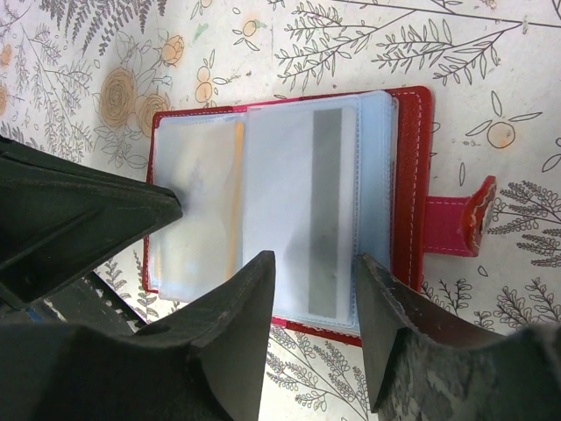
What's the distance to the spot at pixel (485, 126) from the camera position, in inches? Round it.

5 in

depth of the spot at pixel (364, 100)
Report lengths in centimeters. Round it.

15 cm

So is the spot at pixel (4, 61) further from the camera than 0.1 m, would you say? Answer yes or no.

yes

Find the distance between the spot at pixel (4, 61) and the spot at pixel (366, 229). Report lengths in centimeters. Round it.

37 cm

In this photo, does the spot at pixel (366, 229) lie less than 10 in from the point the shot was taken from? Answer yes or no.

yes

